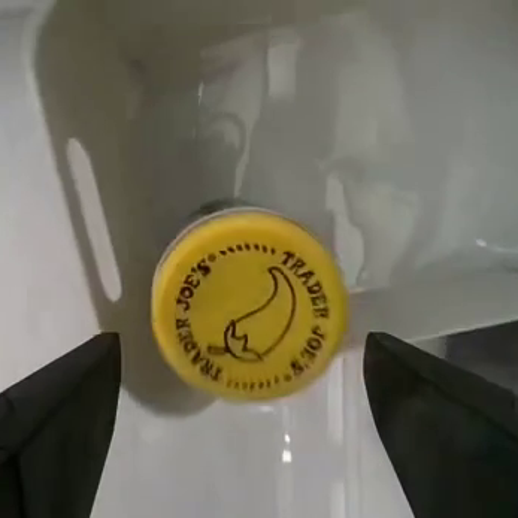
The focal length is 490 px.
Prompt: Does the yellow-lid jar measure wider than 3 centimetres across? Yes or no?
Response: yes

